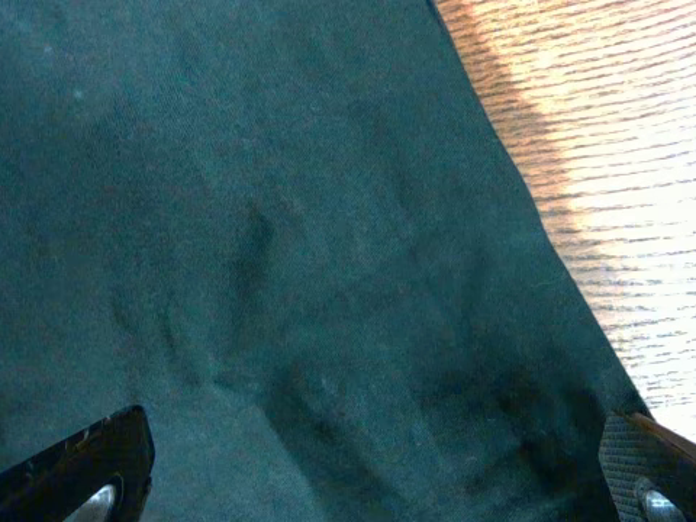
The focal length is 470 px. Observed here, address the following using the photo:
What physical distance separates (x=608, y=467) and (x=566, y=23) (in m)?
0.094

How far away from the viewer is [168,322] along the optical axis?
137 mm

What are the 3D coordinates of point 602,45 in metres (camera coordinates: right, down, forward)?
(0.056, -0.047, 0.098)

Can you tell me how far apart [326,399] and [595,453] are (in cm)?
7.2

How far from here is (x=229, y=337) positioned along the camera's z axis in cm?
13.3

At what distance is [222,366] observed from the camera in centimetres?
13.5

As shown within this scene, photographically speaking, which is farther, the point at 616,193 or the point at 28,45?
the point at 28,45

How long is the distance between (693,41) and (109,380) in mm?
177

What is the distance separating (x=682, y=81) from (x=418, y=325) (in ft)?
0.269

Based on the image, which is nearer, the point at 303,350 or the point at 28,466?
the point at 28,466

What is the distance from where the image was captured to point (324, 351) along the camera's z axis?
128 millimetres

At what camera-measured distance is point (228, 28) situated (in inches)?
4.51

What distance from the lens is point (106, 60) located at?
124 millimetres

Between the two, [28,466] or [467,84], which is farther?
[467,84]

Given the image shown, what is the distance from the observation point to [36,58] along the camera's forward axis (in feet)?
0.418

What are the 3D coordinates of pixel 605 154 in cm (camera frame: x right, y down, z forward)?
(5.9, -2.4, 10.3)

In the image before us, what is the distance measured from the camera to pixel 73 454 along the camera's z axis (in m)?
0.074

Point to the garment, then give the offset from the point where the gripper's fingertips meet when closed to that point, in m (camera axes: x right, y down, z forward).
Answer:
(219, 218), offset (-0.041, -0.046, 0.032)
